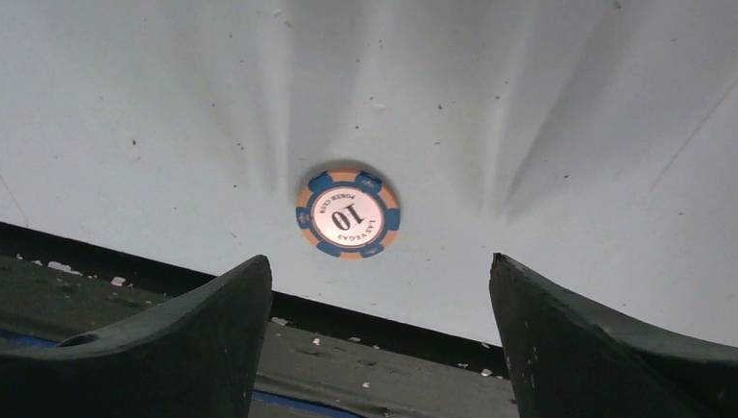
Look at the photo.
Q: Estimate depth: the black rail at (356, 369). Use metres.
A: 0.208 m
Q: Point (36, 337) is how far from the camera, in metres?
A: 0.219 m
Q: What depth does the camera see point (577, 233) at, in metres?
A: 0.154 m
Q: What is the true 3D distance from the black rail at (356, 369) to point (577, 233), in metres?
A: 0.124 m
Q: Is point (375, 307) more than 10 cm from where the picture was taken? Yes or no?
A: Yes
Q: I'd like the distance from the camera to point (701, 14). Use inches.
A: 4.4 in
